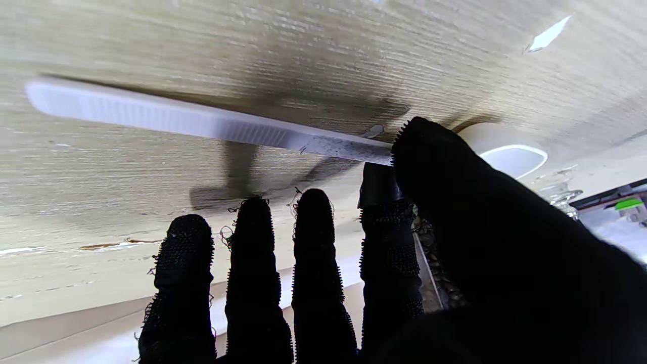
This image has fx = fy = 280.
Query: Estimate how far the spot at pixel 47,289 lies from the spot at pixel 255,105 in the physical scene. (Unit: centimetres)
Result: My estimate is 28.2 centimetres.
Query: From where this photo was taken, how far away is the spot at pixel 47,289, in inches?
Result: The spot at pixel 47,289 sits about 9.0 inches away.
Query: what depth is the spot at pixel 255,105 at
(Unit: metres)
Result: Close to 0.079 metres.
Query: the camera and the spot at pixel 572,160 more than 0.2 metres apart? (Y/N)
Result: Y
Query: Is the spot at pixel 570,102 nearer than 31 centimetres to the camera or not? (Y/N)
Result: Y
